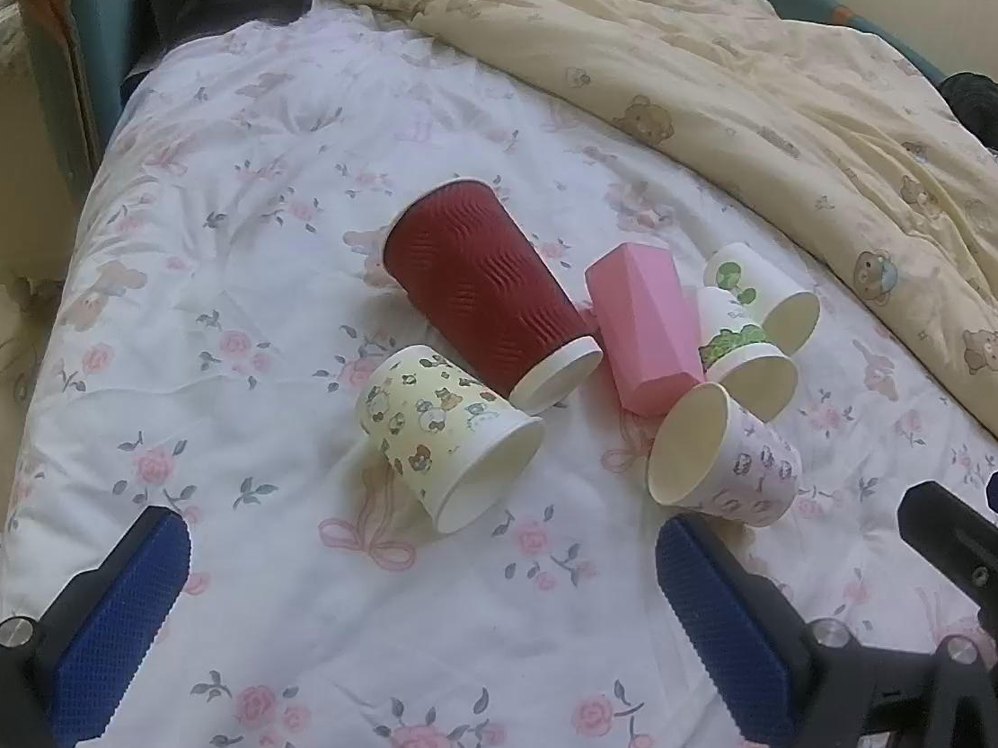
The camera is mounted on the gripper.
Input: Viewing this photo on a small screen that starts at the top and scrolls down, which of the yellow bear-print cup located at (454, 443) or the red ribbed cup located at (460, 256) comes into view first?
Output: the red ribbed cup
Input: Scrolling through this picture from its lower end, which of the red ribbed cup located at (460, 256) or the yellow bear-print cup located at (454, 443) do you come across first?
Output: the yellow bear-print cup
